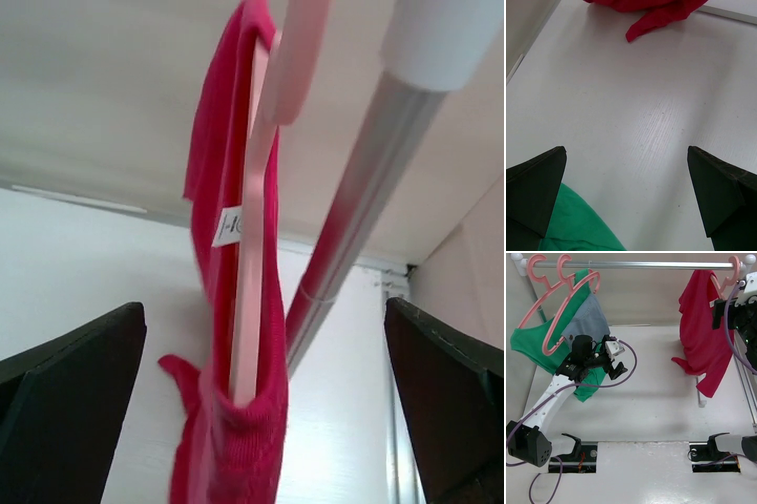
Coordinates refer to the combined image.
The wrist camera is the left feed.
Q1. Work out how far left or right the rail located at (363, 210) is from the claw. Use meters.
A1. 0.035m right.

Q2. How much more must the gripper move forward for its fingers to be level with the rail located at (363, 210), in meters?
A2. 0.024m.

